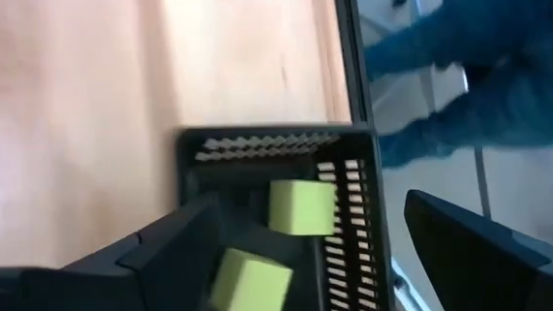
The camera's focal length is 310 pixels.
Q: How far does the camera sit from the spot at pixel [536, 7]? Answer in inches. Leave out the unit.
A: 22
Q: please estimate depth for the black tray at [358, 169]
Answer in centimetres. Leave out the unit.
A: 18
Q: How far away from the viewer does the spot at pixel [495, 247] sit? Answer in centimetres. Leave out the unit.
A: 7
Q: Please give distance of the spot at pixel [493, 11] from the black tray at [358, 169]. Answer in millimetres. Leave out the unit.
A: 675
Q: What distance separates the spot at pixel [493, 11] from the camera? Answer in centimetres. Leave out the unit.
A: 63
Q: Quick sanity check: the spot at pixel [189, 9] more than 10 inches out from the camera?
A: no
